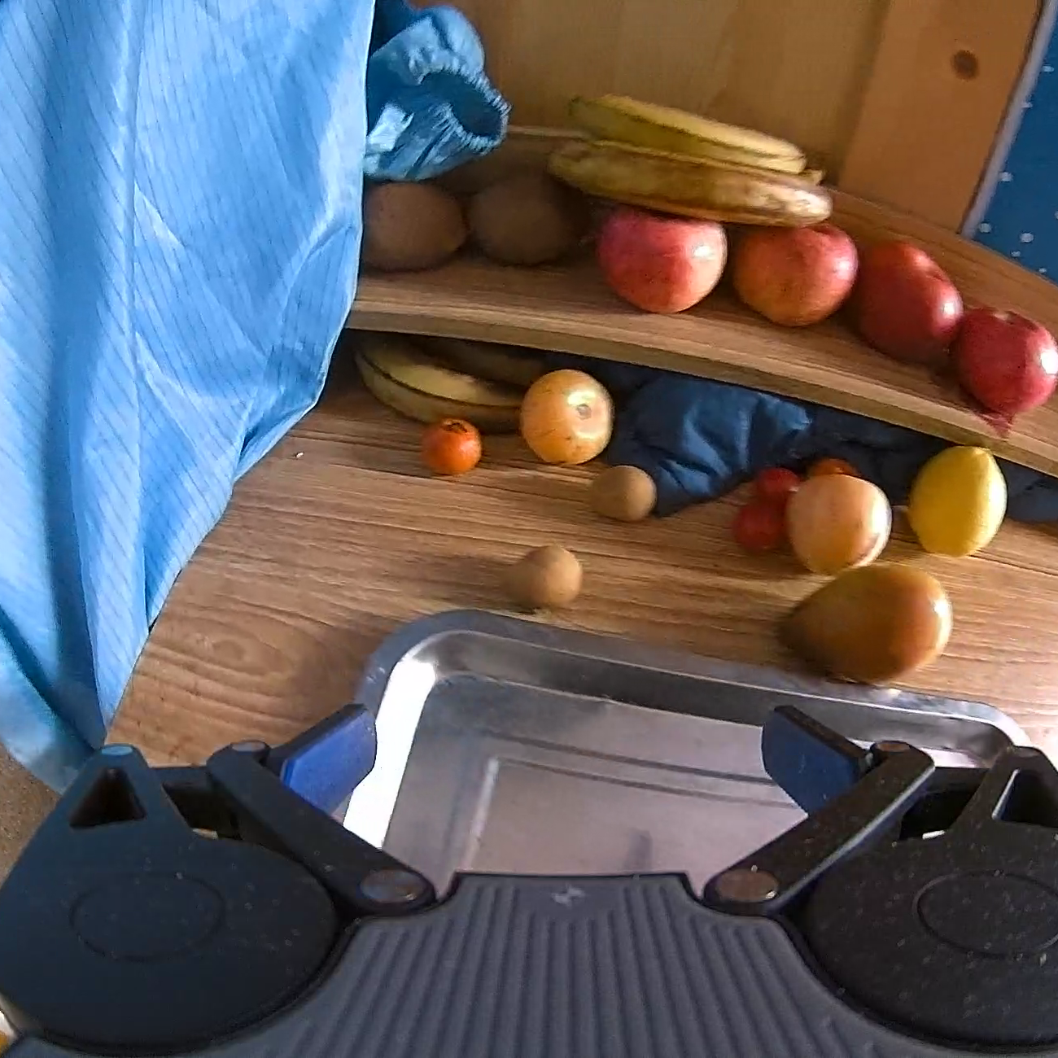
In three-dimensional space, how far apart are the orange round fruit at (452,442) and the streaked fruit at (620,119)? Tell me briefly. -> Around 179 millimeters.
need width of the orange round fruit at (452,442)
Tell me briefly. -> roughly 29 millimeters
